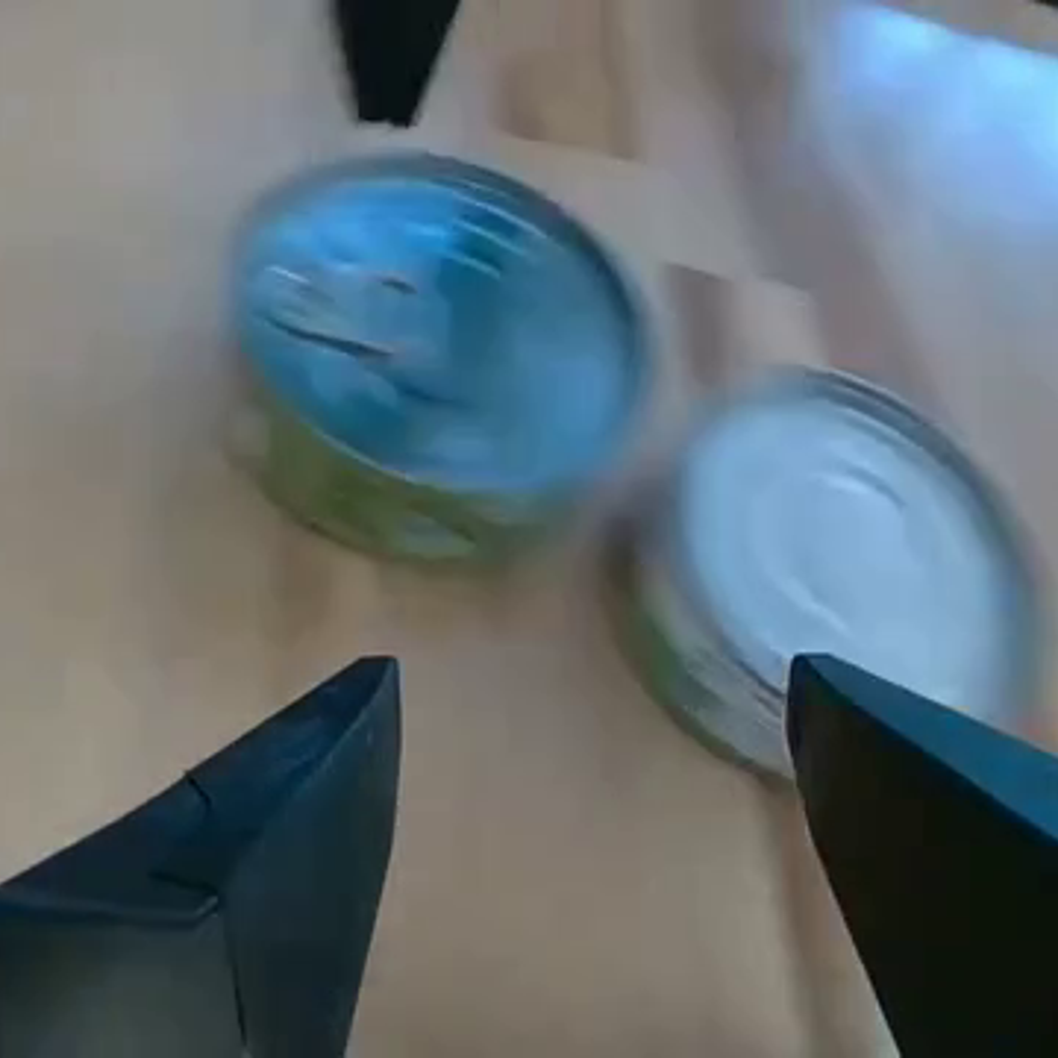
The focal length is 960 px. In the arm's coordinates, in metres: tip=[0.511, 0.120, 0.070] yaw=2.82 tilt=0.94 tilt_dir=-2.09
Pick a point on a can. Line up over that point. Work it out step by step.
Can: pixel (824, 542)
Where the gripper would land: (466, 846)
Error right in the picture ≈ 0.064 m
Error up in the picture ≈ 0.056 m
Picture right, in the arm's axes = (cos(yaw), sin(yaw)) = (cos(2.82), sin(2.82)) = (-0.949, 0.316)
Picture up, in the arm's axes = (-sin(yaw), cos(yaw)) = (-0.316, -0.949)
Move = error right * picture right + error up * picture up = 0.064 * (-0.949, 0.316) + 0.056 * (-0.316, -0.949) = (-0.078, -0.033) m
Goal = tip + move = (0.511, 0.120) + (-0.078, -0.033) = (0.433, 0.087) m
Length of the move = sqrt((-0.078)^2 + (-0.033)^2) = 0.085 m
Lined up already (within 0.02 m)? 0.085 >= 0.02, so no
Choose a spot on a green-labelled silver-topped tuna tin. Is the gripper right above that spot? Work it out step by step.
Green-labelled silver-topped tuna tin: pixel (436, 324)
Where the gripper would land: (466, 846)
Error right in the picture ≈ -0.015 m
Error up in the picture ≈ 0.097 m
Picture right, in the arm's axes = (cos(yaw), sin(yaw)) = (cos(2.82), sin(2.82)) = (-0.949, 0.316)
Picture up, in the arm's axes = (-sin(yaw), cos(yaw)) = (-0.316, -0.949)
Move = error right * picture right + error up * picture up = -0.015 * (-0.949, 0.316) + 0.097 * (-0.316, -0.949) = (-0.016, -0.097) m
Goal = tip + move = (0.511, 0.120) + (-0.016, -0.097) = (0.495, 0.023) m
Length of the move = sqrt((-0.016)^2 + (-0.097)^2) = 0.098 m
Lined up (within 0.02 m)? 0.098 >= 0.02, so no
